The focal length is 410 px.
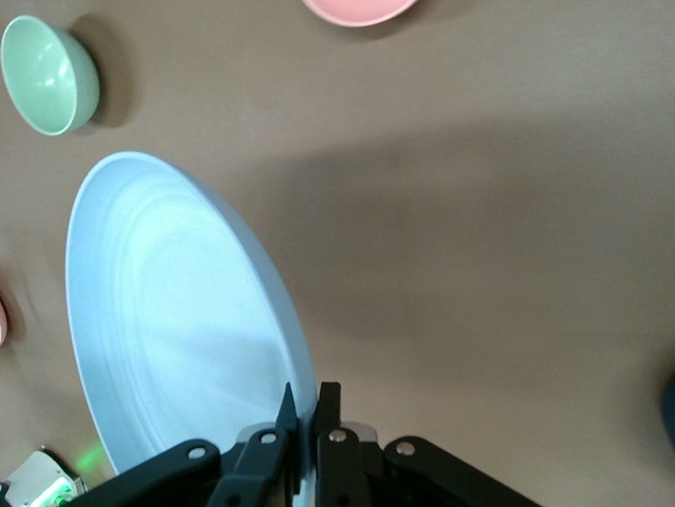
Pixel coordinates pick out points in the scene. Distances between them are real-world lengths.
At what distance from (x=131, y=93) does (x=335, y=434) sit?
0.556m

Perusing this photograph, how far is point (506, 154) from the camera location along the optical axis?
368 millimetres

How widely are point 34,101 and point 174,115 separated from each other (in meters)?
0.197

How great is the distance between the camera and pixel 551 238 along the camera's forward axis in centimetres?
37.5

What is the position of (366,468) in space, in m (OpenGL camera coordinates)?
(0.007, -0.057, -0.108)

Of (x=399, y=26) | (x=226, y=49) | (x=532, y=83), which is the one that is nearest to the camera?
(x=532, y=83)

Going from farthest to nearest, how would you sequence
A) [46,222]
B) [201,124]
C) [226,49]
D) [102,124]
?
[46,222]
[102,124]
[201,124]
[226,49]

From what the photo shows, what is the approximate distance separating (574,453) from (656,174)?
29.8cm

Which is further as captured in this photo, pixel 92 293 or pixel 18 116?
pixel 18 116

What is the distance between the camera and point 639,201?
1.109ft

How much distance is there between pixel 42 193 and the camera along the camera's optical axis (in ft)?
2.172

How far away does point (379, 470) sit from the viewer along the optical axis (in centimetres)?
10.9

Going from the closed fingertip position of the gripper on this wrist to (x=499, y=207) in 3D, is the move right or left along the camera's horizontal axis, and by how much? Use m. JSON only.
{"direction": "right", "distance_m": 0.162}

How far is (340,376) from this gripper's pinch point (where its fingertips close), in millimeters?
382

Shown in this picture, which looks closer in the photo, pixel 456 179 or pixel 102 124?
pixel 456 179

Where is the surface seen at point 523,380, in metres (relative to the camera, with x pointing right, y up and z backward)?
(0.195, -0.134, -0.432)

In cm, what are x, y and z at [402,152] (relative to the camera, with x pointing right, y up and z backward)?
(6.2, 10.2, -40.7)

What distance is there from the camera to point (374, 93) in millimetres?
399

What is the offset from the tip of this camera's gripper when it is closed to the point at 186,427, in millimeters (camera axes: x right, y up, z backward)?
(-72, -32, -53)

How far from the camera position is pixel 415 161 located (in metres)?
0.404

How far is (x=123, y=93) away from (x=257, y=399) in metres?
0.507

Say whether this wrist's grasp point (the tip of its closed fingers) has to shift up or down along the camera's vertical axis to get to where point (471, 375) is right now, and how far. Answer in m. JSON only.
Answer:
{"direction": "down", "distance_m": 0.075}

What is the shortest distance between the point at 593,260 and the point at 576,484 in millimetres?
262

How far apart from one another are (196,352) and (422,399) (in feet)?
1.178

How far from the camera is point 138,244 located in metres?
0.203

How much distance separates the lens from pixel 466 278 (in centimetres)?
42.0

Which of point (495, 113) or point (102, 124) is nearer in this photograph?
point (495, 113)
